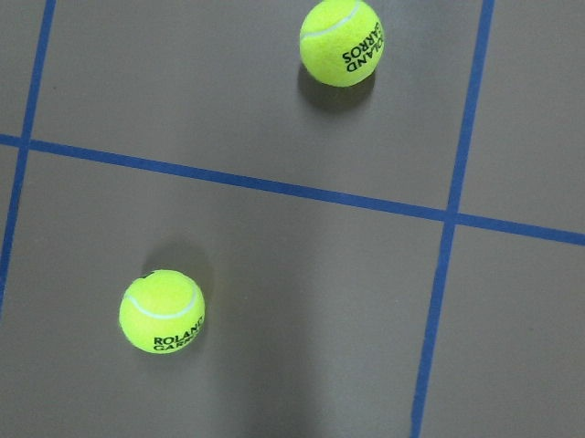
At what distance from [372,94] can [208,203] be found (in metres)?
0.18

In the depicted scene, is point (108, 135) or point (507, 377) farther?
point (108, 135)

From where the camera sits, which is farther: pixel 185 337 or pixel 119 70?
pixel 119 70

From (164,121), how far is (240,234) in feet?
0.42

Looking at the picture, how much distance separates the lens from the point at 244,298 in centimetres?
38.5

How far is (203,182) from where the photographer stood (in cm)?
38.8

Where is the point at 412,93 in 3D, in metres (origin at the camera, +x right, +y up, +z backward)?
(0.106, 0.110, -0.372)

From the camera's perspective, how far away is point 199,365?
0.39 meters

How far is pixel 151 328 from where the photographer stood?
1.067 feet

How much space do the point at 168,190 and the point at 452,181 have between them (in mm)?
255

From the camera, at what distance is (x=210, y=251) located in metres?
0.39

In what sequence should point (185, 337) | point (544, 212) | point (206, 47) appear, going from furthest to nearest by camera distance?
point (206, 47)
point (544, 212)
point (185, 337)

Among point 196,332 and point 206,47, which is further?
point 206,47

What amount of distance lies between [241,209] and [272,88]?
11.3 cm

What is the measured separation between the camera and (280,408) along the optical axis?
383mm

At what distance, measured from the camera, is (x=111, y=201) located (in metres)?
0.40

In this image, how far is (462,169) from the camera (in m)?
0.37

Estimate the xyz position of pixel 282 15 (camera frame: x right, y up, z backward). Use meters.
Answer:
(-0.009, 0.183, -0.382)

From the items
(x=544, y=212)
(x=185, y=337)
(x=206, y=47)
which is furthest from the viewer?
(x=206, y=47)

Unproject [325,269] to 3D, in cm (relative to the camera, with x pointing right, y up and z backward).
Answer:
(3.0, -4.7, -37.9)

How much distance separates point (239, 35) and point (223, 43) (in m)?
0.02

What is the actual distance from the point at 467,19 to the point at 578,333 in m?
0.29

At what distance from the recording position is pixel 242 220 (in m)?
0.39
